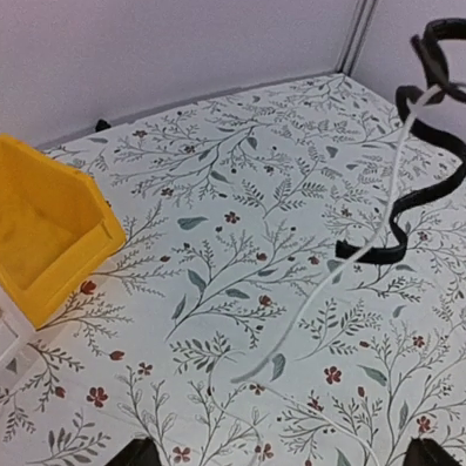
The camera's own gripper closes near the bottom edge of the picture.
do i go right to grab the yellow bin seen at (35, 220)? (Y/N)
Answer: N
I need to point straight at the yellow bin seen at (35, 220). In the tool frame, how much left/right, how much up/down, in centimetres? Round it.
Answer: left 26 and down 3
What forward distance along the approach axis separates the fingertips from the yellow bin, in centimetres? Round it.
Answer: 28
